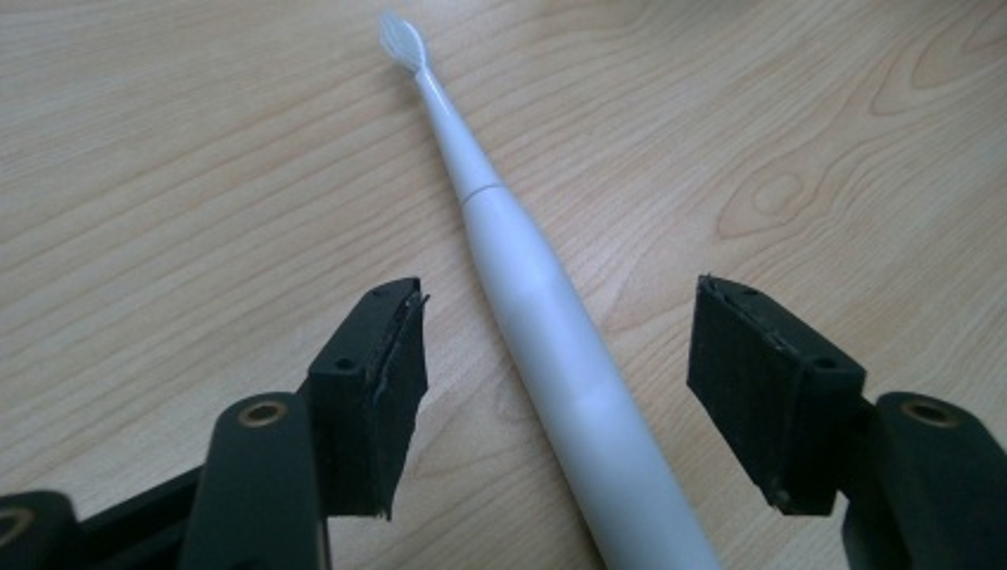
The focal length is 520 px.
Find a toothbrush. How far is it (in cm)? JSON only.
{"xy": [540, 321], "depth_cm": 14.3}
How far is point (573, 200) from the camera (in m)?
0.181
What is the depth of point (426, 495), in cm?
14.0
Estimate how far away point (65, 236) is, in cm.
15.9
